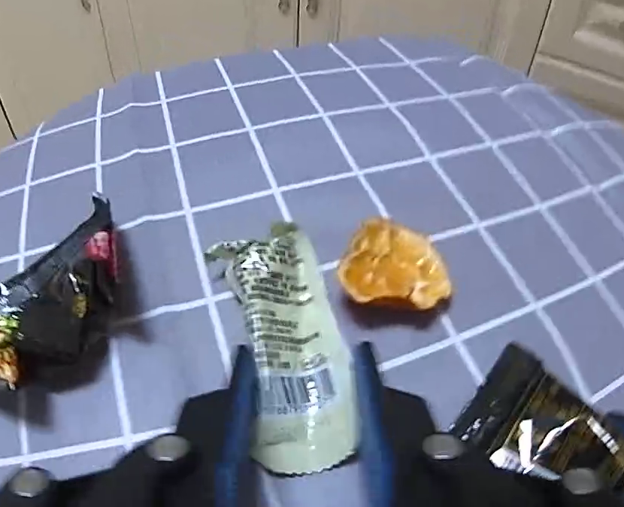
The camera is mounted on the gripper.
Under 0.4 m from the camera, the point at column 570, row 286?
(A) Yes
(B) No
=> A
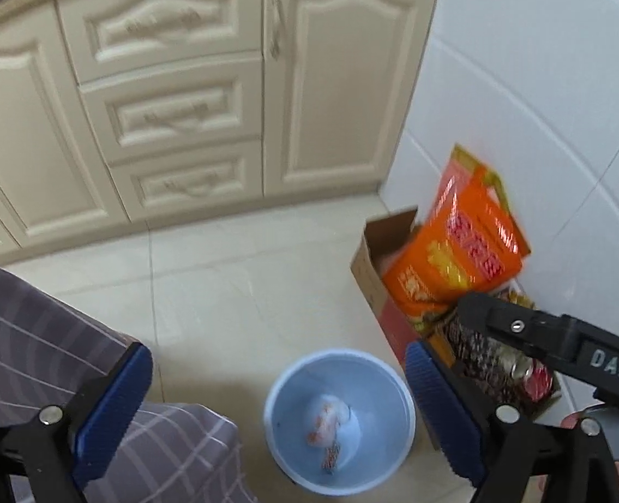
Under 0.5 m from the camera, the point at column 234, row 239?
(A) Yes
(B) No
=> B
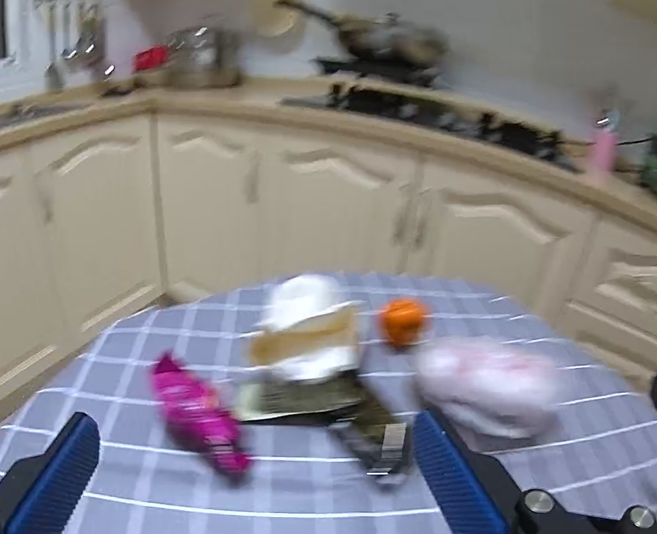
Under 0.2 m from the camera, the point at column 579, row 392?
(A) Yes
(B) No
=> B
